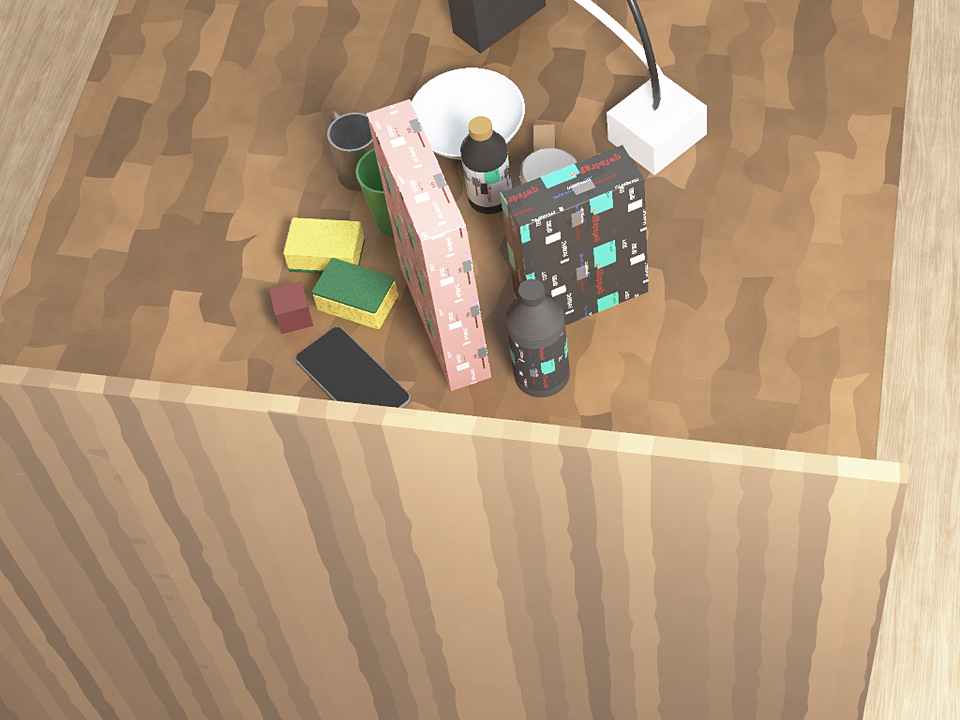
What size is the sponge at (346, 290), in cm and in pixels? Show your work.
Real size ≈ 9.8 cm
Edges: (318, 281), (392, 305)
Size in pixels = √((392 − 318)² + (305 − 281)²) = 78 px
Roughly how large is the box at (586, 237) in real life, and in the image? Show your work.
Real size ≈ 17.2 cm
Edges: (511, 267), (645, 214)
Size in pixels = √((645 − 511)² + (267 − 214)²) = 144 px
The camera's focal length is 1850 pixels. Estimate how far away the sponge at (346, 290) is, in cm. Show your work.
Distance from the camera = focal length × real size / size in pixels = 1850 × 9.8 / 78 = 232.4 cm
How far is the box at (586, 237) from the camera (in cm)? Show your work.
Distance from the camera = focal length × real size / size in pixels = 1850 × 17.2 / 144 = 221.0 cm
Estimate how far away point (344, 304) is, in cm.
231.9
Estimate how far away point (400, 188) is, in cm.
206.6
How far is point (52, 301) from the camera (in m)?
2.412
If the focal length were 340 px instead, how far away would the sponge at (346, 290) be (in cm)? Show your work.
Distance from the camera = focal length × real size / size in pixels = 340 × 9.8 / 78 = 42.7 cm
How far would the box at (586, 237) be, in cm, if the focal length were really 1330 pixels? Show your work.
Distance from the camera = focal length × real size / size in pixels = 1330 × 17.2 / 144 = 158.9 cm
